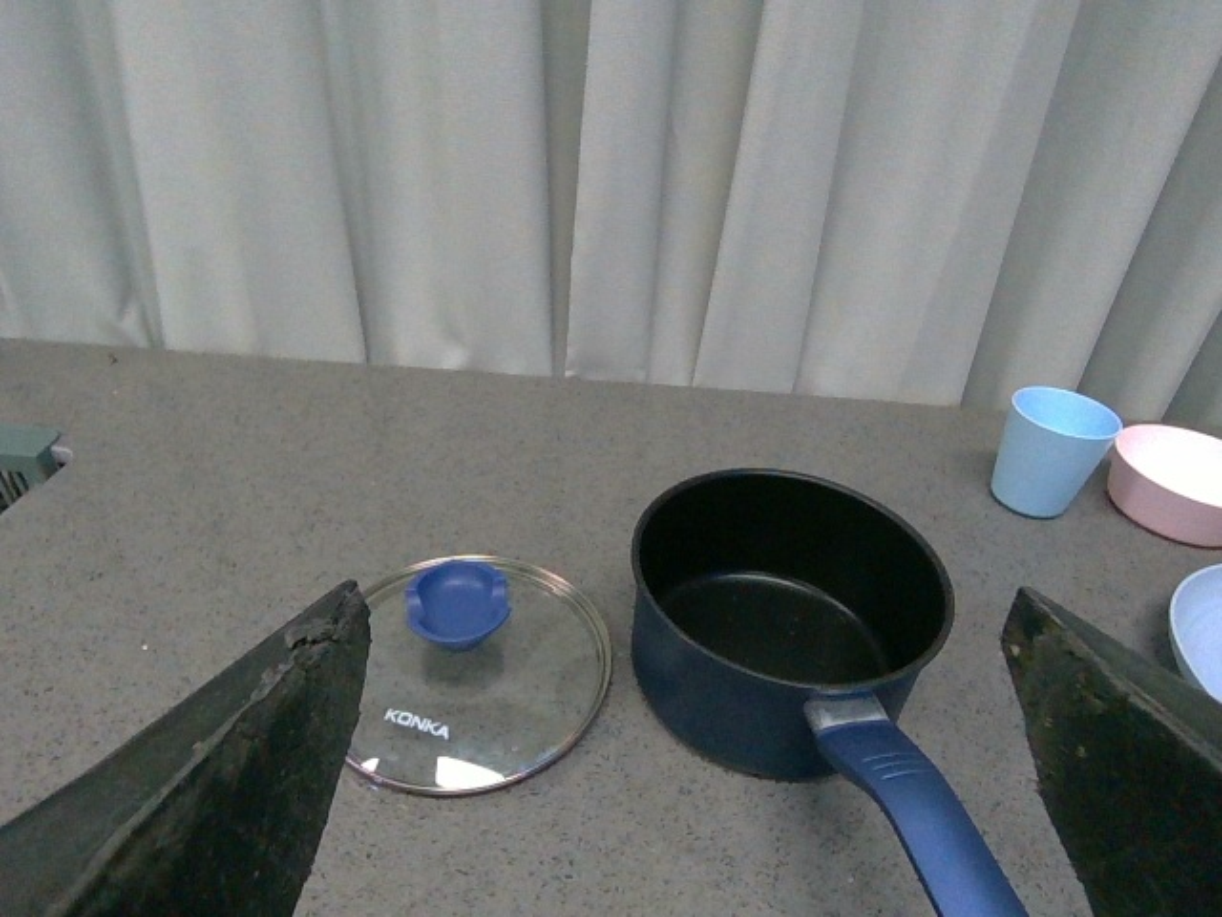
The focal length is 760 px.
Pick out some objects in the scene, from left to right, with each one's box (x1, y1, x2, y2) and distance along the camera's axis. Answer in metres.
white curtain: [0, 0, 1222, 426]; 0.633 m
glass pot lid: [348, 556, 611, 795]; 0.413 m
dark blue saucepan: [632, 470, 1025, 917]; 0.475 m
light blue cup: [991, 386, 1123, 518]; 0.553 m
white bowl: [1107, 424, 1222, 548]; 0.636 m
white bowl: [1170, 564, 1222, 701]; 0.500 m

